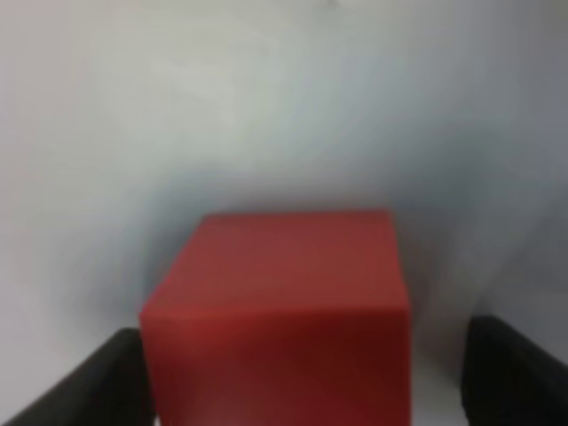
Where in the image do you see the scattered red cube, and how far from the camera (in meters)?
column 280, row 311, 0.077 meters
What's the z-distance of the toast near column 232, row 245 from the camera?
I don't see any toast in this image.
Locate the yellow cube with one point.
The camera can't see the yellow cube from here.
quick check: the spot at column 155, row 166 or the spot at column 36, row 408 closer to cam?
the spot at column 36, row 408
